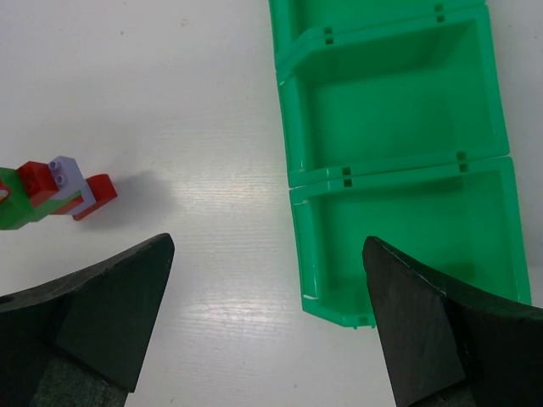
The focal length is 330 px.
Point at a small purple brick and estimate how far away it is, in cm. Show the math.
Position in the image: (69, 178)
Edges: (66, 157), (69, 196)
Apparent span = sqrt((69 - 66)**2 + (196 - 157)**2) = 39 px
Actual span ~ 3.7 cm
Depth = focal length * actual span / apparent span = 330 * 3.7 / 39 = 31.3 cm
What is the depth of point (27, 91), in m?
0.426
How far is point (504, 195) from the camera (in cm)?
24.6
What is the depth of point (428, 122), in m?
0.329
